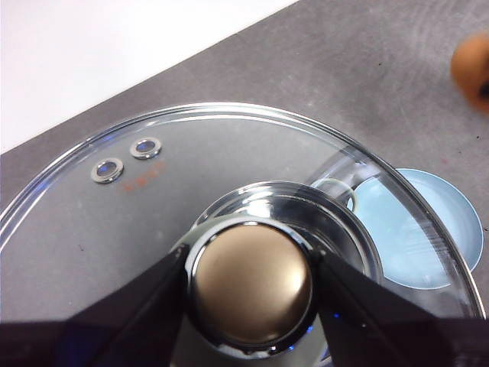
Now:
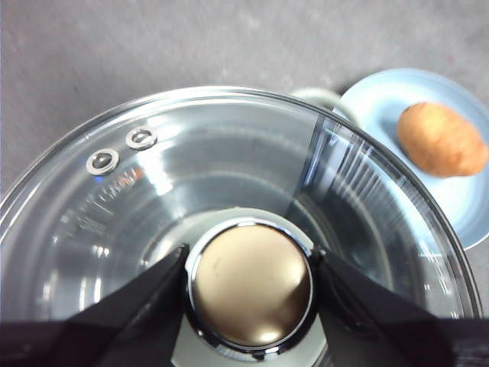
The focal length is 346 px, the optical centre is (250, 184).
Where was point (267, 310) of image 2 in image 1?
moved
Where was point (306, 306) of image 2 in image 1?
moved
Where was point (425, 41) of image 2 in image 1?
[424, 150]
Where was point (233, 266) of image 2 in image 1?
moved
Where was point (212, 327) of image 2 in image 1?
moved
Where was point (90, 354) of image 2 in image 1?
on the gripper
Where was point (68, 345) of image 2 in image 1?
on the gripper
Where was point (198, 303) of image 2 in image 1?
moved
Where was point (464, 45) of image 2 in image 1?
[454, 152]
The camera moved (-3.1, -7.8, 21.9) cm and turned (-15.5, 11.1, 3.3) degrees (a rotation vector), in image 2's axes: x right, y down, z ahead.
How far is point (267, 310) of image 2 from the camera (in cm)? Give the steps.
Match in image 1: it moved, so can't triangulate
Estimated depth: about 10.3 cm
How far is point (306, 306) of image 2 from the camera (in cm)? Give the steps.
Match in image 1: it moved, so can't triangulate
Estimated depth: about 10.5 cm
